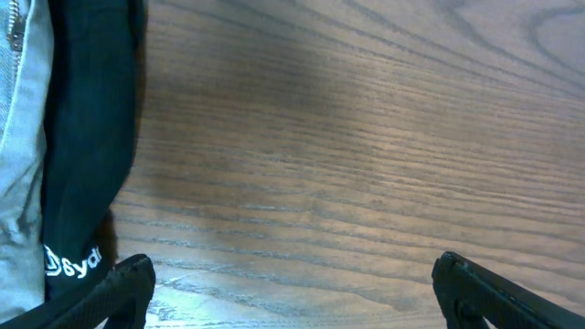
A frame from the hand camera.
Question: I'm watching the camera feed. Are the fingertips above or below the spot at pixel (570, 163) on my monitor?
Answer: below

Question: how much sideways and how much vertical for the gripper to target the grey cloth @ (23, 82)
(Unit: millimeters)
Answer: 127 mm left, then 46 mm up

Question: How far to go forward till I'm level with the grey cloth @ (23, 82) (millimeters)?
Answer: 69 mm

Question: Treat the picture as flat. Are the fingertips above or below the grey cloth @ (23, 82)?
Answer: below

